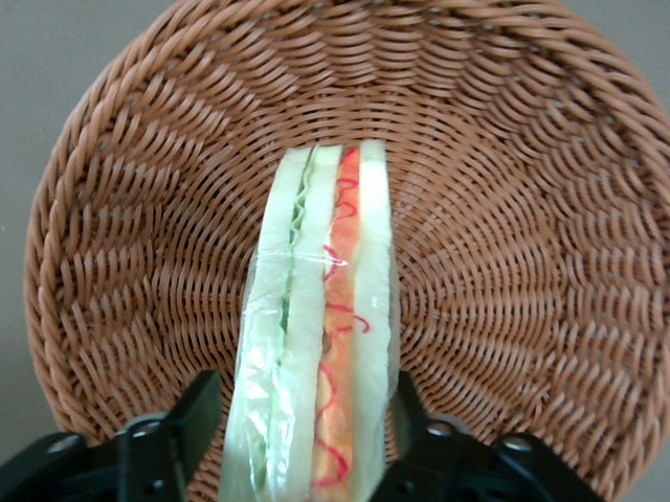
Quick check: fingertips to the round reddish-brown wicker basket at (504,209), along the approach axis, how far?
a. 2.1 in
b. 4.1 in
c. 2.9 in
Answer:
a
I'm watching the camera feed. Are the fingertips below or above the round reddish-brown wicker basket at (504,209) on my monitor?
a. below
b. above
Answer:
a
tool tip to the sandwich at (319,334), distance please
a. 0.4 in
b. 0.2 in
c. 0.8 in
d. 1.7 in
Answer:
d
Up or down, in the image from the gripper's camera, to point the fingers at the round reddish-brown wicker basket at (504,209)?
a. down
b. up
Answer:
b
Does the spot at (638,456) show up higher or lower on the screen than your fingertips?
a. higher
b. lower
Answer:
b
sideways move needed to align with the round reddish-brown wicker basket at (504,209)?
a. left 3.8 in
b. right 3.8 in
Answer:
b
